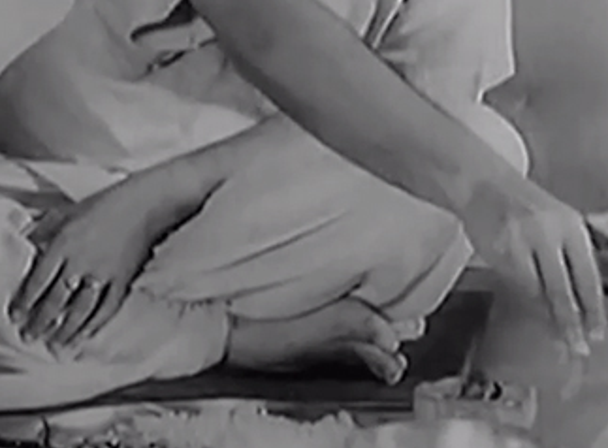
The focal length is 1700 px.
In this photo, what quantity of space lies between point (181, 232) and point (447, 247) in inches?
11.5

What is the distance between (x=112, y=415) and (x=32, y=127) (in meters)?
0.34

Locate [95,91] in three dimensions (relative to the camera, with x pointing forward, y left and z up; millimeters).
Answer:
(1855, 228, 145)

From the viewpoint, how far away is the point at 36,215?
73.7 inches

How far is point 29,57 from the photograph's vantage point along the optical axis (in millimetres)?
1857

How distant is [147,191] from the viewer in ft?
6.10

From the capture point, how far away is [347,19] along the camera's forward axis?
6.05ft

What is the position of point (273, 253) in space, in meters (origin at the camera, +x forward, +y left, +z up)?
(1.88, 0.03, -0.03)

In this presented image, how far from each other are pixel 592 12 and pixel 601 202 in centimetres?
20

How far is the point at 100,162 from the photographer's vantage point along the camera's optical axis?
73.4 inches

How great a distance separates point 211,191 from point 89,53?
201 millimetres

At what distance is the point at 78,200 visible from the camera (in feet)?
6.13

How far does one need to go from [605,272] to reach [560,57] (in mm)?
238

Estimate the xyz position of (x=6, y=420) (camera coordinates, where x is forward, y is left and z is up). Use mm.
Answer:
(1936, 340, -225)

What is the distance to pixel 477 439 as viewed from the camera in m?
1.93

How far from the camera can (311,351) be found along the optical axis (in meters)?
1.92

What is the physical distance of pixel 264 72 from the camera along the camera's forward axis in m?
1.82

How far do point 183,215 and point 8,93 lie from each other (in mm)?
235
